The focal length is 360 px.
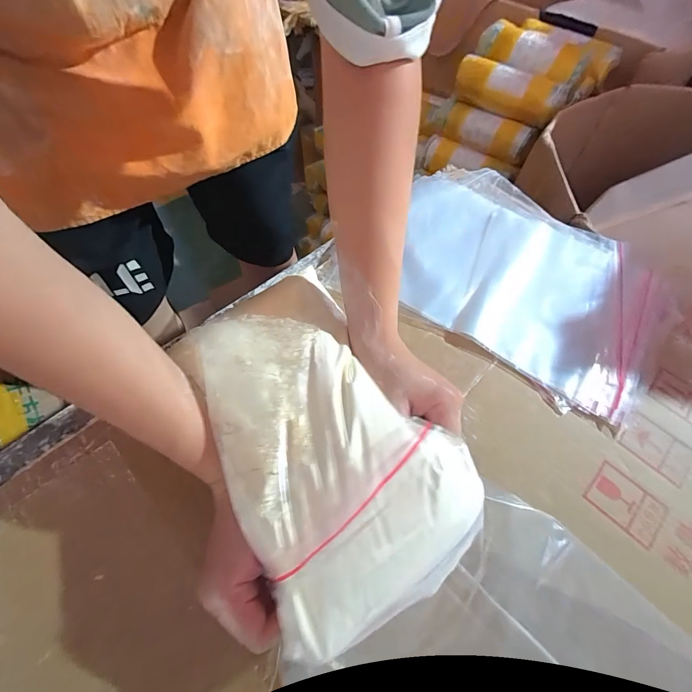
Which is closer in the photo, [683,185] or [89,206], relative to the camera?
[89,206]

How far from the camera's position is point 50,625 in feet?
0.888

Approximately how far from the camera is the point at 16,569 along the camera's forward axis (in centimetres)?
28.9

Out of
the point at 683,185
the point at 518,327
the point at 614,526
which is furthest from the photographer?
the point at 683,185

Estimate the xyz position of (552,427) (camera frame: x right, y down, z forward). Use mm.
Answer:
(210, 82, 363)

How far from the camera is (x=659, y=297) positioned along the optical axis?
17.26 inches

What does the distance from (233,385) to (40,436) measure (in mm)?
221

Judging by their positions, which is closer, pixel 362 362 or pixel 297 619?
pixel 297 619

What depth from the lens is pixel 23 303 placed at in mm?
230

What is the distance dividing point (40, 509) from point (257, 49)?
0.515 m

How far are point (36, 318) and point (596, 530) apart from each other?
468 millimetres

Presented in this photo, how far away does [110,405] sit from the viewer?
0.255 metres

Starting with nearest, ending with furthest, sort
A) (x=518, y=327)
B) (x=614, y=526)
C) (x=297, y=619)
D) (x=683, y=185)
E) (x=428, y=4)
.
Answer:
1. (x=297, y=619)
2. (x=428, y=4)
3. (x=614, y=526)
4. (x=518, y=327)
5. (x=683, y=185)

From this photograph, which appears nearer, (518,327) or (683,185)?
(518,327)

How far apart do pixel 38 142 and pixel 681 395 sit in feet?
2.323

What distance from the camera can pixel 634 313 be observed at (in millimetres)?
423

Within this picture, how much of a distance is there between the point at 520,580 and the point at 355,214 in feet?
1.054

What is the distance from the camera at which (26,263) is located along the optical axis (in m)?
0.248

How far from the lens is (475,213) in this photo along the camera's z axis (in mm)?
512

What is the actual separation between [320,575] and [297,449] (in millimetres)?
76

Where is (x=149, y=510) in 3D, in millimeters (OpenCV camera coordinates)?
(-175, 146, 318)

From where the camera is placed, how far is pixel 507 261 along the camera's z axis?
472 mm

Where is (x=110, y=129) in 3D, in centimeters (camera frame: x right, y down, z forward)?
(-24.4, -22.4, 37.0)
